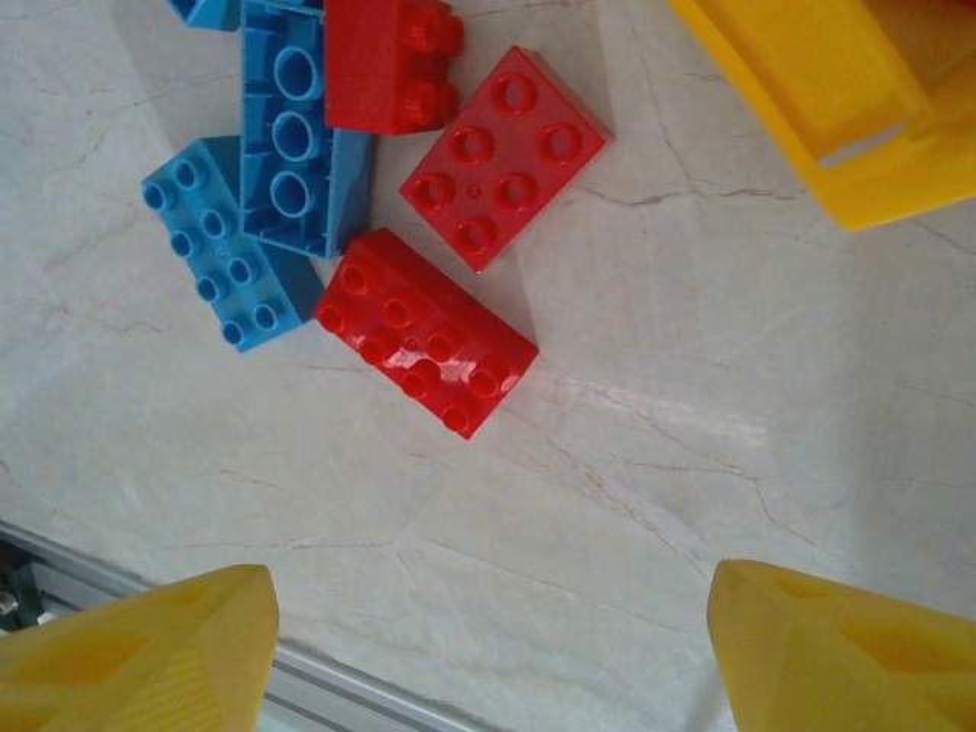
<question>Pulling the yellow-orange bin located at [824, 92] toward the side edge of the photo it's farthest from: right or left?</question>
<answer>left</answer>
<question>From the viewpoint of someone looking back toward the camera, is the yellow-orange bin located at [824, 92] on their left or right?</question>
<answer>left</answer>
